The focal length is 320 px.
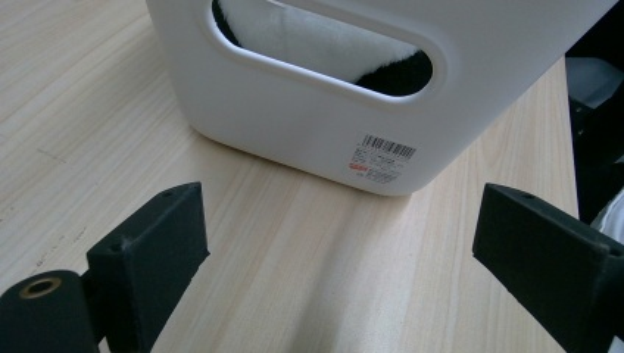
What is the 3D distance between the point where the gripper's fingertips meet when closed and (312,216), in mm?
81

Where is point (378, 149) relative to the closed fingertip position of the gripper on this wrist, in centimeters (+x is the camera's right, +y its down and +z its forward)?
(2.5, -2.2, 5.1)

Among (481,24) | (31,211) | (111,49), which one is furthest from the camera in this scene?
(111,49)

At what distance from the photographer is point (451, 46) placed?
11.1cm

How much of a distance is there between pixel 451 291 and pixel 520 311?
42 millimetres

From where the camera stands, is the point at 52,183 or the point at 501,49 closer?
the point at 501,49

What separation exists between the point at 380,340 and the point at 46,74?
270 mm

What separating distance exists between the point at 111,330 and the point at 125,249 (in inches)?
0.68

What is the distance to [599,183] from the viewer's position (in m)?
0.38

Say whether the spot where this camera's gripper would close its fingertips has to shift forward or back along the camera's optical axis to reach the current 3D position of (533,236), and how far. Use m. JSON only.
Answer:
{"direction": "back", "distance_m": 0.036}

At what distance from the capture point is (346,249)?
185 mm

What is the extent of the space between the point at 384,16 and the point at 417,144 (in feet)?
0.21

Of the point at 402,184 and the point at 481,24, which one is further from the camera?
the point at 402,184

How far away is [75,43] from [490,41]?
0.893 feet

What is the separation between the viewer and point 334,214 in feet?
0.64

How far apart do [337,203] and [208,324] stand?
9.7cm

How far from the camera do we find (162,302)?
7.2cm

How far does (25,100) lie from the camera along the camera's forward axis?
20.2cm

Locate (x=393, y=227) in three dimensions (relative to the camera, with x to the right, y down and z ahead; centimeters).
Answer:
(5.0, 3.1, 19.7)

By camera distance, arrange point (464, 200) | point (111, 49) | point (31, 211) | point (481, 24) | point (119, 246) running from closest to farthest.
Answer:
point (119, 246) → point (481, 24) → point (31, 211) → point (464, 200) → point (111, 49)

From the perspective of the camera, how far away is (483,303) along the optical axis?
0.18 metres

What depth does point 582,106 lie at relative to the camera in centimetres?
134.7

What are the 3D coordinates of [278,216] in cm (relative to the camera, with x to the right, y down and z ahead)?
(-2.0, 2.4, 18.9)

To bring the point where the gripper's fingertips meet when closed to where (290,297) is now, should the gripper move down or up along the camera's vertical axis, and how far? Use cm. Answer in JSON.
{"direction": "down", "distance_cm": 5.6}

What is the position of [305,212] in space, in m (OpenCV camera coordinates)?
(-0.004, 0.021, 0.193)

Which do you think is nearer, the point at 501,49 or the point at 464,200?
the point at 501,49

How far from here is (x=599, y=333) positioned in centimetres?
6.5
